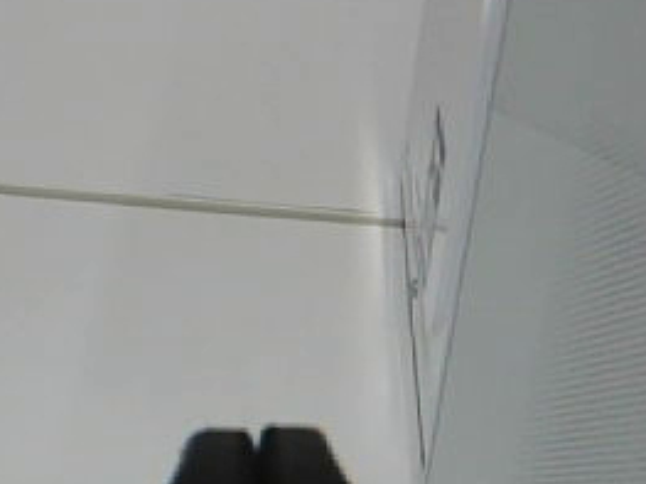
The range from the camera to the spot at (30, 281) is 55 cm.
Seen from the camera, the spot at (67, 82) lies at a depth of 71 cm.
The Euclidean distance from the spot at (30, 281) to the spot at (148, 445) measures 12 cm.
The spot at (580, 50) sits 29 cm from the camera.
